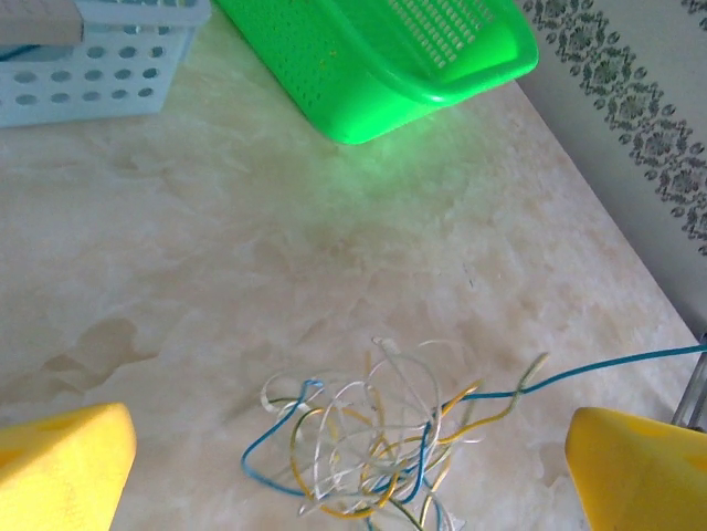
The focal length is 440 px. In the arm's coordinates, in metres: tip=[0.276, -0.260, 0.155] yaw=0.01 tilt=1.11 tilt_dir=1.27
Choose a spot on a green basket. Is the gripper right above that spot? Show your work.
Green basket: at (367, 66)
Going straight down, the gripper lands at: (187, 484)
Offset right in the image ≈ 0.035 m
Offset up in the image ≈ 0.212 m
Image right, in the arm's axes = (cos(yaw), sin(yaw)) = (cos(0.01), sin(0.01)) = (1.000, 0.010)
Image up, in the arm's axes = (-sin(yaw), cos(yaw)) = (-0.010, 1.000)
Move = offset right · image right + offset up · image up = 0.035 · (1.000, 0.010) + 0.212 · (-0.010, 1.000) = (0.033, 0.212) m
Target = tip + move = (0.276, -0.260) + (0.033, 0.212) = (0.309, -0.048) m
Length of the move = √(0.033² + 0.212²) = 0.215 m
Lined up (within 0.02 m)? 0.215 ≥ 0.02, so no
